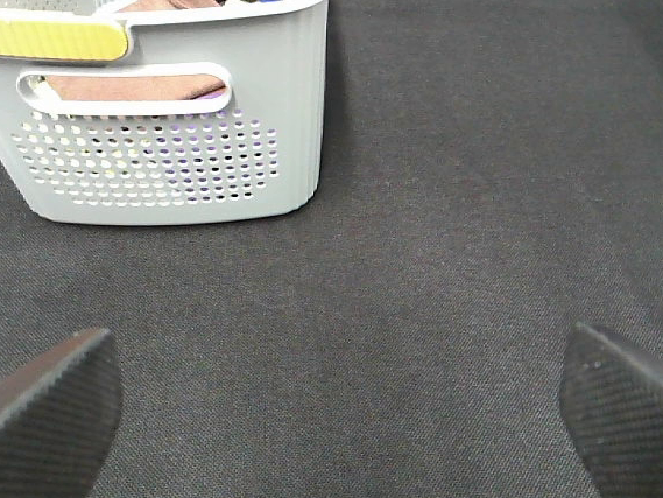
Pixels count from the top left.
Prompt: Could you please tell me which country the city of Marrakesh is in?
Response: Marrakesh is in Morocco.

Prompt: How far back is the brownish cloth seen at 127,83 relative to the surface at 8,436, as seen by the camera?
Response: 25.9cm

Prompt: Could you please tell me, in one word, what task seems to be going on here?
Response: Tidying

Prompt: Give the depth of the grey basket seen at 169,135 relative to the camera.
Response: 35.5cm

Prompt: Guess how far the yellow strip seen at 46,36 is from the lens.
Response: 28.6cm

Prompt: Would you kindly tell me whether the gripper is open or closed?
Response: The gripper is open, with its two fingers wide apart.

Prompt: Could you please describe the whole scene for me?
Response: A light grey plastic basket with small holes in its side stands at the upper left on a dark, fabric-covered surface, with brownish cloth and other items inside it. A yellow piece is visible at the basket's rim, and the rest of the surface is bare. Two dark, ridged gripper fingers show at the lower left and lower right edges.

